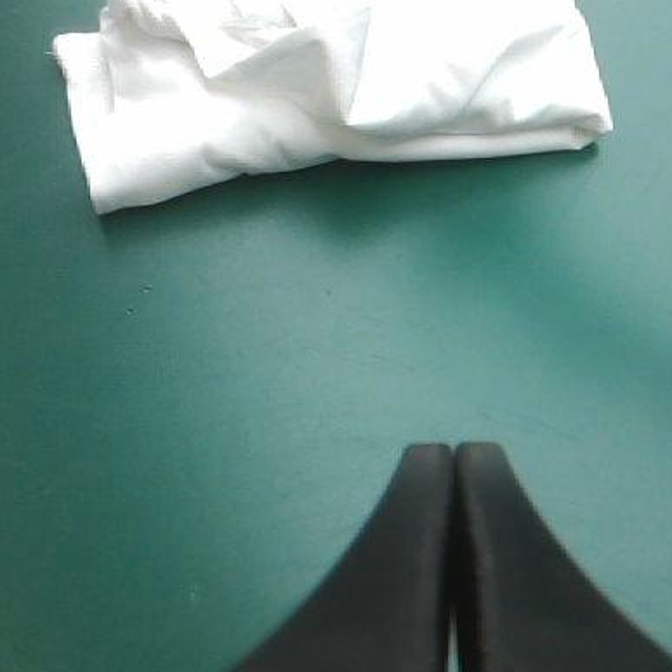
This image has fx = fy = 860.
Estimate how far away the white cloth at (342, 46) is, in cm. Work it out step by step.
Real size ≈ 27.8 cm
Edge pixels: (67, 84), (580, 14)
Size in the image = sqrt((580 - 67)^2 + (84 - 14)^2) = 518 px
Distance from the camera = focal length * real size / size in the image = 860 * 27.8 / 518 = 46.2 cm
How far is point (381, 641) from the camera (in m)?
0.071
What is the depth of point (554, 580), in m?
0.082
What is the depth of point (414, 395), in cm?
41.3
